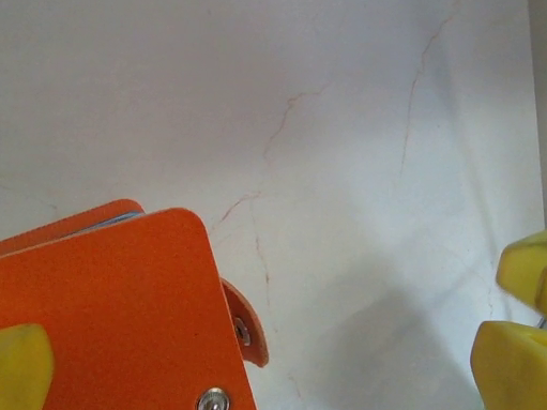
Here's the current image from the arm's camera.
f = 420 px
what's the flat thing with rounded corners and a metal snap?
A leather-look card holder or wallet

depth of point 404,230
Use cm. Return JSON.
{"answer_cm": 25.8}

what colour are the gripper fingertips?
Yellow

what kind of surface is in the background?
A pale, smooth surface with thin reddish-brown veins, like marble.

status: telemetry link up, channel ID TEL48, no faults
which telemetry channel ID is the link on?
The telemetry channel ID is TEL48.

